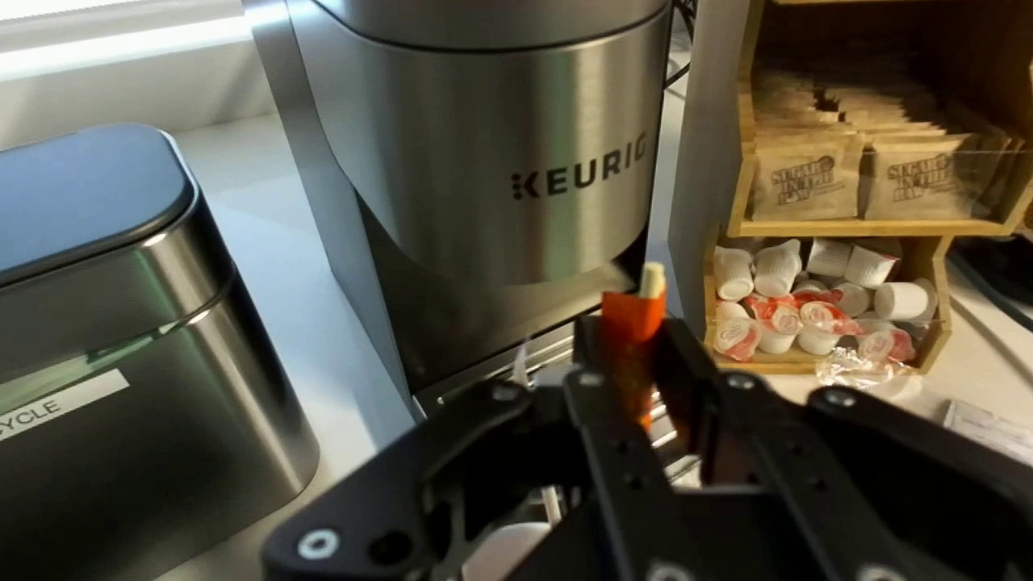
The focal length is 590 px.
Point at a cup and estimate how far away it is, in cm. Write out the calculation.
Position in the image: (733, 259)
Endpoints: (732, 248), (735, 300)
Apparent size = √((735 − 732)² + (300 − 248)²) = 52 px
Actual size ≈ 4.1 cm
Distance = focal length × actual size / apparent size = 590 × 4.1 / 52 = 46.5 cm
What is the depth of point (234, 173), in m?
0.74
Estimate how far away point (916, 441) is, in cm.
10.5
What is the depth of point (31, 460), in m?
0.27
